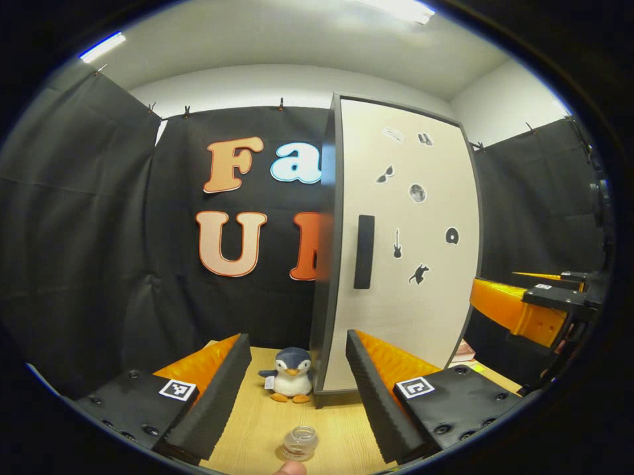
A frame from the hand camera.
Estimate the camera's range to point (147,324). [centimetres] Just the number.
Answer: 62.4
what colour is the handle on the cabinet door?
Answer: black
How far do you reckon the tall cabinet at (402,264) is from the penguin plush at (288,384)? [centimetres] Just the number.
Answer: 47.1
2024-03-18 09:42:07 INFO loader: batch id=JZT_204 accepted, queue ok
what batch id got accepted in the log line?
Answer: JZT_204
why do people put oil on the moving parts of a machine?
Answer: oil cuts down friction so the parts move smoothly and wear out more slowly.
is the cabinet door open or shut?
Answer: the cabinet door is shut.
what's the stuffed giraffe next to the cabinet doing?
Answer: it's a penguin, not a giraffe, and it's just sitting there
